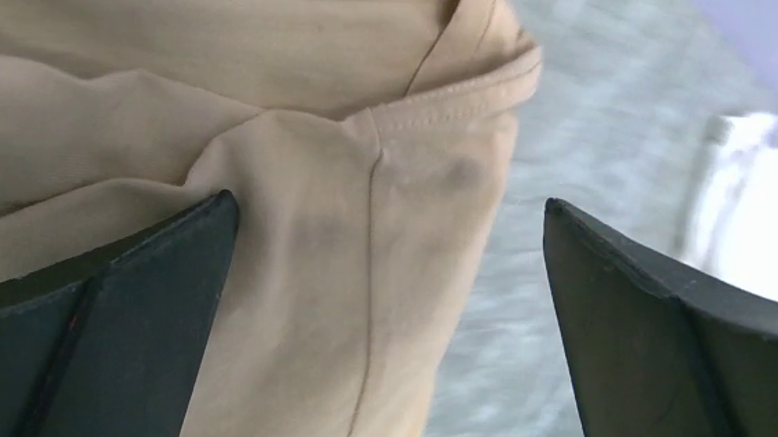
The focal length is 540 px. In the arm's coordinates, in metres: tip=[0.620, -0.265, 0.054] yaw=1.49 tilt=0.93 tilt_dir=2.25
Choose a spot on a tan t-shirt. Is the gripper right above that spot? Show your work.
Tan t-shirt: at (340, 83)
Going straight down, the gripper lands at: (341, 187)
Offset right in the picture ~ 0.004 m
Offset up in the picture ~ 0.030 m
Picture right, in the arm's axes = (cos(yaw), sin(yaw)) = (cos(1.49), sin(1.49)) = (0.081, 0.997)
Picture up, in the arm's axes = (-sin(yaw), cos(yaw)) = (-0.997, 0.081)
Move = offset right * picture right + offset up * picture up = 0.004 * (0.081, 0.997) + 0.030 * (-0.997, 0.081) = (-0.030, 0.006) m
Goal = tip + move = (0.620, -0.265) + (-0.030, 0.006) = (0.590, -0.259) m
Length of the move = sqrt((-0.030)**2 + 0.006**2) = 0.031 m
Lined up (within 0.02 m)? 0.031 >= 0.02, so no
